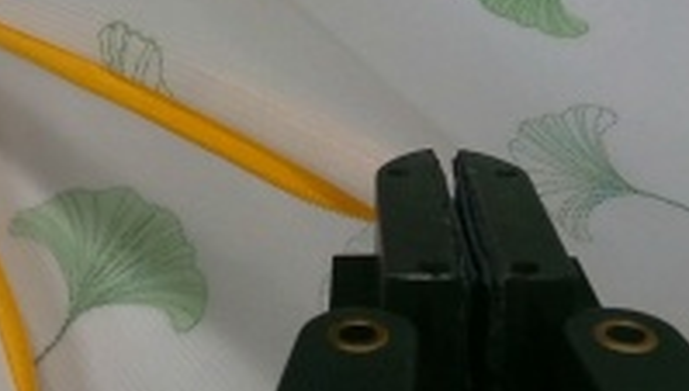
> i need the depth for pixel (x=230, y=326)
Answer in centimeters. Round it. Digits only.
17
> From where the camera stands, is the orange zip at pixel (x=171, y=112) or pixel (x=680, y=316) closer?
pixel (x=680, y=316)
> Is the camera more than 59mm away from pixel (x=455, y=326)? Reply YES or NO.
YES
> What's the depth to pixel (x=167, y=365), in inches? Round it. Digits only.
6
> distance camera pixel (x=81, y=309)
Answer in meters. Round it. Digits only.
0.17
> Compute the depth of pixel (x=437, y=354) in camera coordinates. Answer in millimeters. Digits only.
79
